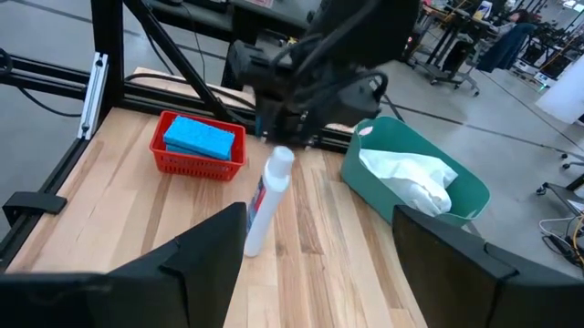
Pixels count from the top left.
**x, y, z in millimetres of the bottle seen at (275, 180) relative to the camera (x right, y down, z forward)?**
(-20, 18, 352)

